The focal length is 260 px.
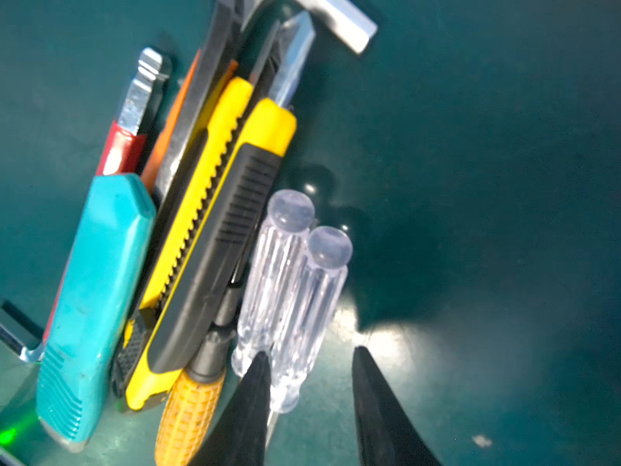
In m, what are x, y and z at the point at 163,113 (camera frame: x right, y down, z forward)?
(-0.055, -0.042, 0.095)

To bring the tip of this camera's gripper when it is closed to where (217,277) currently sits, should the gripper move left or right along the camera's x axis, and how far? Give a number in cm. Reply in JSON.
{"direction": "left", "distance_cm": 2.7}

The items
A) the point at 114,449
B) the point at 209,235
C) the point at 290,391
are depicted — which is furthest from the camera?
the point at 114,449

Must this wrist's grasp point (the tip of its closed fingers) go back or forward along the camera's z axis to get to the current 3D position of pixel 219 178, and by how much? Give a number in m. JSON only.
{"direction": "back", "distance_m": 0.018}

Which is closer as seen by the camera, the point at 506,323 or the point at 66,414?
the point at 506,323

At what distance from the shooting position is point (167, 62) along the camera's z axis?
0.09m

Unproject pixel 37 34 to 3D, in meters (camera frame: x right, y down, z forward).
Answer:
(-0.107, -0.073, 0.097)

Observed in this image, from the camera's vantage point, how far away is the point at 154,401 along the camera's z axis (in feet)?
0.35

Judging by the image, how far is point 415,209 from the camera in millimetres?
87

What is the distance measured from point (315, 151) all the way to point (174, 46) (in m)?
0.06

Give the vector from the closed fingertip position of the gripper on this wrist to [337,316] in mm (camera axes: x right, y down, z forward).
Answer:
(14, -16, 9)

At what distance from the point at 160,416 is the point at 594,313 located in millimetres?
200

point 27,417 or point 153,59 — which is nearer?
point 153,59

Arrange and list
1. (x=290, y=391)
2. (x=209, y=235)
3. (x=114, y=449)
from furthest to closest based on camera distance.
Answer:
(x=114, y=449)
(x=290, y=391)
(x=209, y=235)

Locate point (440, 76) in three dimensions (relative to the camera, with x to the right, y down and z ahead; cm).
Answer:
(3.7, -4.2, 7.4)

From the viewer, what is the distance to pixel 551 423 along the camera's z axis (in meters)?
0.10

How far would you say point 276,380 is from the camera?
0.10 m

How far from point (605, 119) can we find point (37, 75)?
196mm

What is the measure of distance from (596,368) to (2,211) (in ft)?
0.85

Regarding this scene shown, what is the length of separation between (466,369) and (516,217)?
55 mm

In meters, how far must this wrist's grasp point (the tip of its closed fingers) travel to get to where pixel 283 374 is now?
0.008

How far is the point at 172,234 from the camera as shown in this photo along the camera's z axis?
0.285 ft

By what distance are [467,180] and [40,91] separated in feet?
0.55

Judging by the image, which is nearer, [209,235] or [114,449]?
[209,235]

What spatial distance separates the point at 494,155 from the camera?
0.08 meters

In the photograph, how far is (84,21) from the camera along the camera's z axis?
0.09m

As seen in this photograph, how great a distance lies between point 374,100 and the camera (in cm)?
8.0
